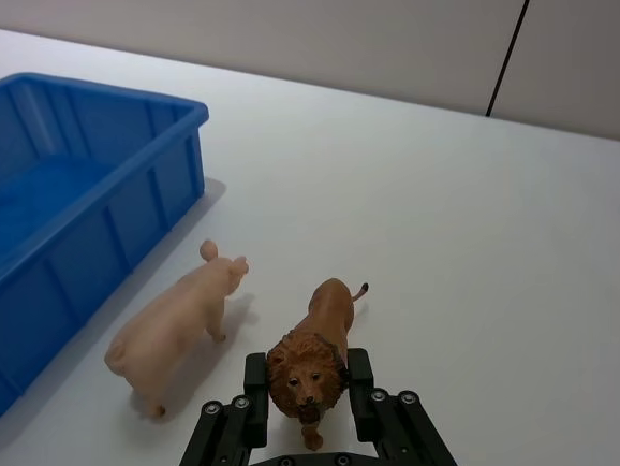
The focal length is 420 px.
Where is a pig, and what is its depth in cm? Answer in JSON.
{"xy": [145, 353], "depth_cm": 18.8}
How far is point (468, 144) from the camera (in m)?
0.42
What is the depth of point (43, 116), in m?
0.36
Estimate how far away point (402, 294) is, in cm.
27.5
